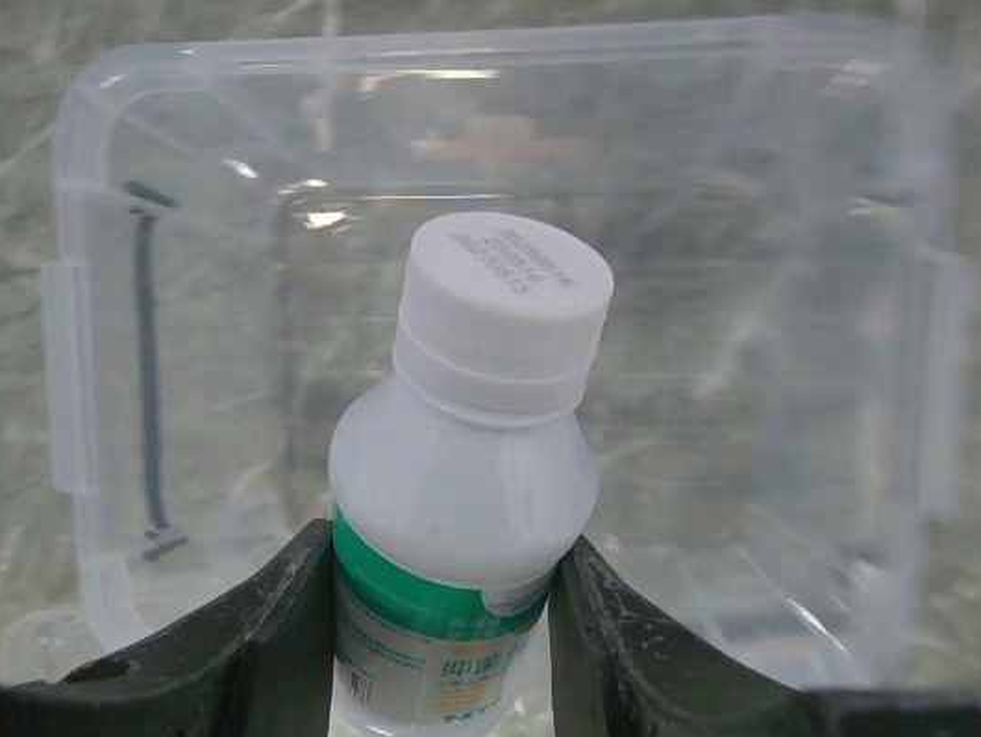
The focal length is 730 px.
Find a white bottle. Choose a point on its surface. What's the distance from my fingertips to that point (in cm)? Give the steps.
Where the fingertips would meet: pixel (489, 541), depth ≈ 14.9 cm
White bottle: pixel (461, 471), depth ≈ 10.5 cm
Ahead = object depth - fingertip depth = 10.5 - 14.9 = -4.4 cm
Right of the fingertips ≈ -0.4 cm
Down from the fingertips ≈ -1.6 cm
Distance = √(ahead² + right² + down²) = √((-4.4)² + (-0.4)² + (-1.6)²) = 4.7 cm
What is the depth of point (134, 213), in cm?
21.3
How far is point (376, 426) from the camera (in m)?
0.111
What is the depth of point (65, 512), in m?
0.327
